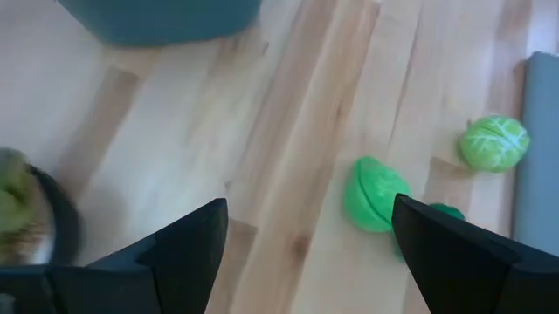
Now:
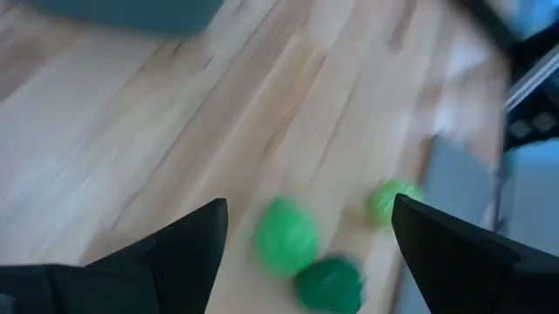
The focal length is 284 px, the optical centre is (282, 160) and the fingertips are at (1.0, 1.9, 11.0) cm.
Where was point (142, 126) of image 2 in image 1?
[222, 123]
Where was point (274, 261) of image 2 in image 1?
[367, 221]
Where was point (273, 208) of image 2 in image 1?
[357, 171]
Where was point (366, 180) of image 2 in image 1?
[452, 124]
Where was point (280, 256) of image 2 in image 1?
[372, 215]
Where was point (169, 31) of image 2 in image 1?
[225, 32]
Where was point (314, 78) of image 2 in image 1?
[371, 35]
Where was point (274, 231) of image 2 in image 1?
[361, 192]
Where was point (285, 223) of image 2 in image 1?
[371, 183]
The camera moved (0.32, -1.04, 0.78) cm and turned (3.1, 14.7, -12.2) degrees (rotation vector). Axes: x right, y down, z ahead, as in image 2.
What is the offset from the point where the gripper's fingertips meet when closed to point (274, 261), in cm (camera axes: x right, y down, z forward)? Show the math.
Same point in image 1: (367, 221)
Lens distortion: small
Without the rotation = (367, 221) rotated by (-3.1, -14.7, 12.2) degrees = (277, 243)
Shift in y = 243 - 261 = -18 px
Pixels from centre = 243 - 160 = 83 px
Depth = (focal length × move down - pixels from centre × move ahead) / shift = (284 × (-1.04) - 83 × 0.78) / (-18) = (-295.36 - 64.74) / (-18) = -360.1 / (-18) = 20.0 cm
Right of the camera = (x - centre x) × depth / focal length = (274 - 282) × 20.0 / 284 = -0.6 cm
Down from the camera = (y - centre y) × depth / focal length = (261 - 160) × 20.0 / 284 = 7.1 cm
Offset = (right, down, depth) - fingertips = (-0.6, 7.1, 20.0) - (1.0, 1.9, 11.0) = (-1.6, 5.2, 9.0) cm
If I closed now, would that point be between the fingertips? no
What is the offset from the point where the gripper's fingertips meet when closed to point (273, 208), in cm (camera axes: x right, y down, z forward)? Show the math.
Same point in image 1: (357, 171)
Lens distortion: small
Without the rotation = (357, 171) rotated by (-3.1, -14.7, 12.2) degrees = (278, 193)
Shift in y = 193 - 208 = -15 px
Pixels from centre = 193 - 160 = 33 px
Depth = (focal length × move down - pixels from centre × move ahead) / shift = (284 × (-1.04) - 33 × 0.78) / (-15) = (-295.36 - 25.74) / (-15) = -321.1 / (-15) = 21.4 cm
Right of the camera = (x - centre x) × depth / focal length = (273 - 282) × 21.4 / 284 = -0.7 cm
Down from the camera = (y - centre y) × depth / focal length = (208 - 160) × 21.4 / 284 = 3.6 cm
Offset = (right, down, depth) - fingertips = (-0.7, 3.6, 21.4) - (1.0, 1.9, 11.0) = (-1.7, 1.7, 10.4) cm
If I closed now, would that point be between the fingertips? no
